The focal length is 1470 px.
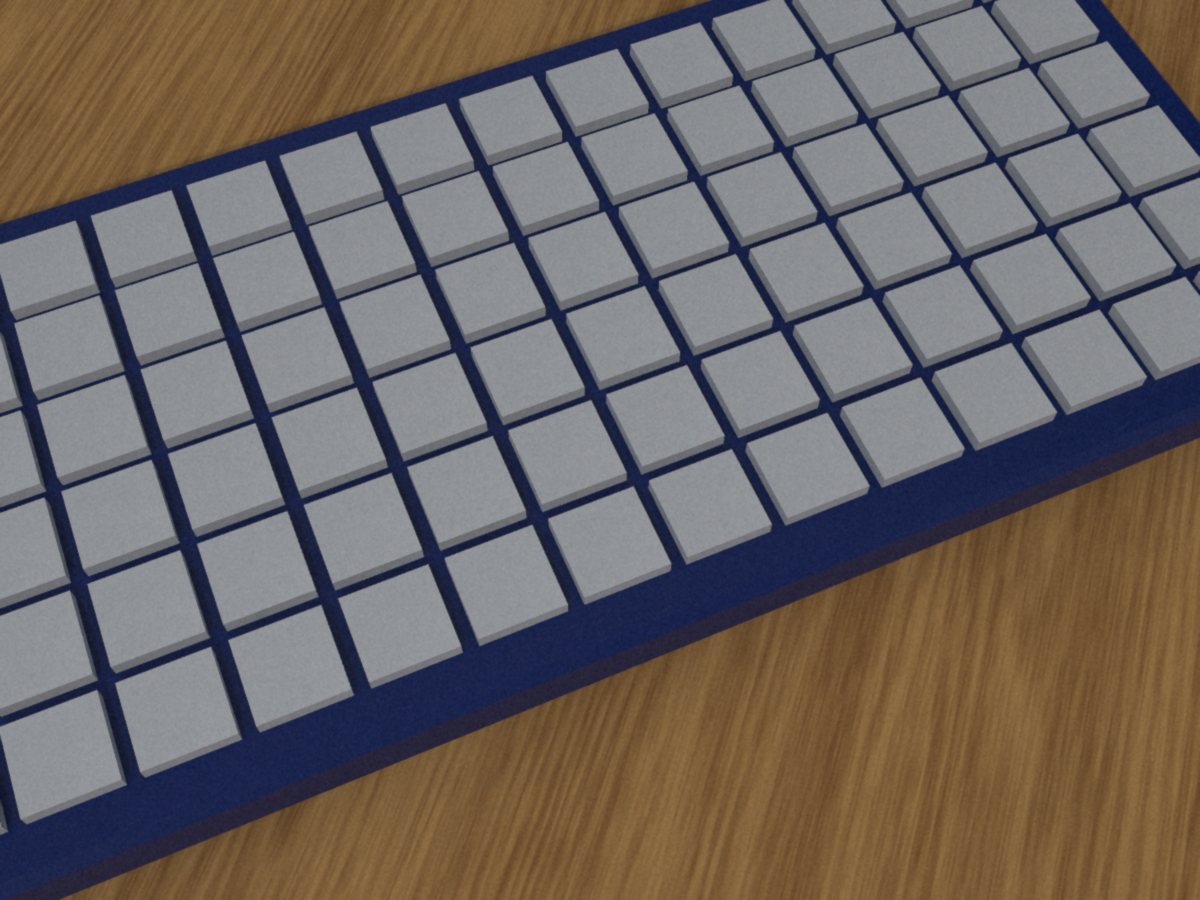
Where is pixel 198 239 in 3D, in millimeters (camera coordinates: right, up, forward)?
(-78, 41, 285)

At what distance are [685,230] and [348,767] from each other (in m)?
0.118

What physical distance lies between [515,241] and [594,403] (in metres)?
0.040

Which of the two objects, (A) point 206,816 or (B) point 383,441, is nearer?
(A) point 206,816

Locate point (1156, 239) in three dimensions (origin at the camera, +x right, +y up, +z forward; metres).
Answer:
(0.107, 0.040, 0.282)

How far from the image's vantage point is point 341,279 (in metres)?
0.277

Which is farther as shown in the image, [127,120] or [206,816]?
[127,120]

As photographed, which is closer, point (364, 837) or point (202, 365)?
point (364, 837)

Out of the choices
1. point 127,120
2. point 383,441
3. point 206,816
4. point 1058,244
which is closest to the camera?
point 206,816

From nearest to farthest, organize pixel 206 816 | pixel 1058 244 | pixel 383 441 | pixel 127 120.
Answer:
pixel 206 816 < pixel 383 441 < pixel 1058 244 < pixel 127 120

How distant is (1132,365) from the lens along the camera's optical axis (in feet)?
0.881

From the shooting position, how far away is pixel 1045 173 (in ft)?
0.951

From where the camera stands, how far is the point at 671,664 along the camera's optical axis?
259mm

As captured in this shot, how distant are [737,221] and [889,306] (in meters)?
0.034

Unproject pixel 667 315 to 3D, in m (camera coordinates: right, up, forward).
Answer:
(0.013, 0.025, 0.277)

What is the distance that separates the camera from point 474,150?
0.296 metres

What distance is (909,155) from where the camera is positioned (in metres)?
0.292

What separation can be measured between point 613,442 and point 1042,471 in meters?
0.077

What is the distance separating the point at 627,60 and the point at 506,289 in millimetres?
65

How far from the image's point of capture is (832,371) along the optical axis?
0.268 m

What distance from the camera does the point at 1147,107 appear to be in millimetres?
302

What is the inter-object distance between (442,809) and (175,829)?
4.3cm

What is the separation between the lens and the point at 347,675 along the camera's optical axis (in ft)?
0.796
